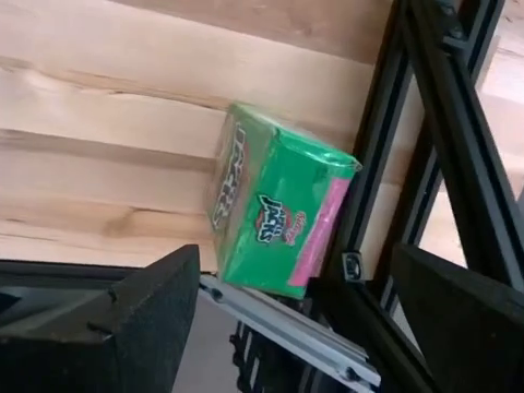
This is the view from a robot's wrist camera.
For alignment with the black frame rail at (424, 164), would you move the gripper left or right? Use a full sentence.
Aligning the TCP with the black frame rail at (424, 164) requires a shift to the right.
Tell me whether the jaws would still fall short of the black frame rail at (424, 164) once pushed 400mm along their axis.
no
